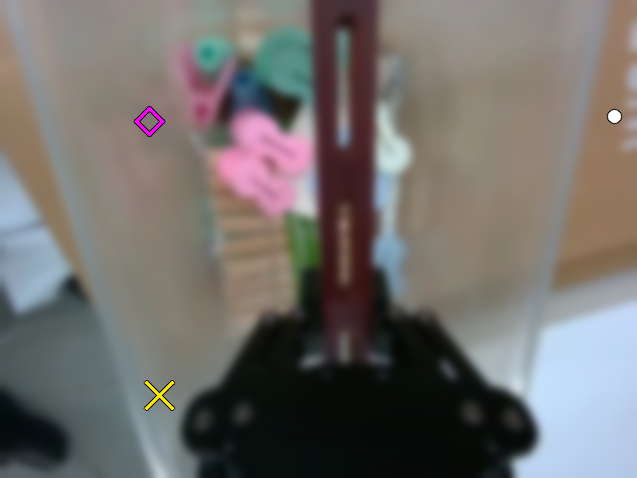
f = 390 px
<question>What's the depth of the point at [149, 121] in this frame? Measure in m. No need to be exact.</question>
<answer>0.28m</answer>
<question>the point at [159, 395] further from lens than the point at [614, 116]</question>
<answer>yep</answer>
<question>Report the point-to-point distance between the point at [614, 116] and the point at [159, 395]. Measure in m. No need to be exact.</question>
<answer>0.48m</answer>
